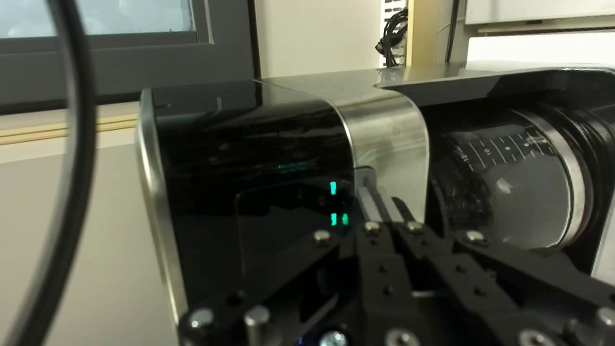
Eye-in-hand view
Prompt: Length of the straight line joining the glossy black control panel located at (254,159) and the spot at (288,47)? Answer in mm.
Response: Somewhere around 469mm.

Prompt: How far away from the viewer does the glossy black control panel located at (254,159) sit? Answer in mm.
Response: About 148mm from the camera.

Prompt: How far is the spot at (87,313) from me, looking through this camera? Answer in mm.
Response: I'd estimate 413mm.

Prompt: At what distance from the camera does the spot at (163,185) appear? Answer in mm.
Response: About 140mm from the camera.

